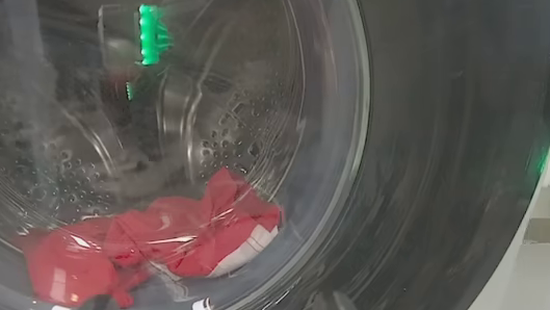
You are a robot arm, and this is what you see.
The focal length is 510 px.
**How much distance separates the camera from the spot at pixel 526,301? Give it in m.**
about 1.017 m

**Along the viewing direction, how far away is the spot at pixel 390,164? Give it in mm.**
about 304 mm

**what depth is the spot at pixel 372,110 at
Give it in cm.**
about 29.9 cm

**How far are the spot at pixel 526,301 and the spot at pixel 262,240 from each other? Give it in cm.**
about 85.9 cm

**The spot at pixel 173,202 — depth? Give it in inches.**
about 15.0 in

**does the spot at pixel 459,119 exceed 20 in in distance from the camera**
no

